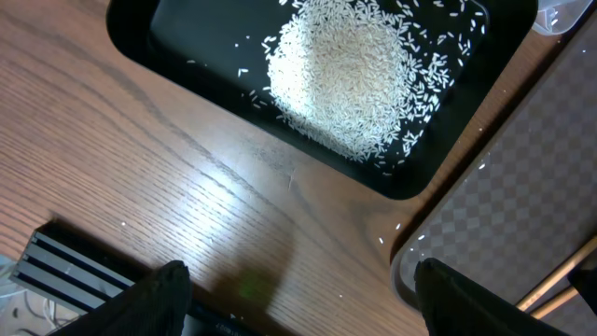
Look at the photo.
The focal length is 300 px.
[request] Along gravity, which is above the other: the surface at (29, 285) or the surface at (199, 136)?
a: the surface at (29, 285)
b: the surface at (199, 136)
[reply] a: the surface at (29, 285)
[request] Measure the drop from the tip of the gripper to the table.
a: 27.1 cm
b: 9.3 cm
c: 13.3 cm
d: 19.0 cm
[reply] d: 19.0 cm
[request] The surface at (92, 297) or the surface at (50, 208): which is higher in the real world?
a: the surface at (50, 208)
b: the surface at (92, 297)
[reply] b: the surface at (92, 297)
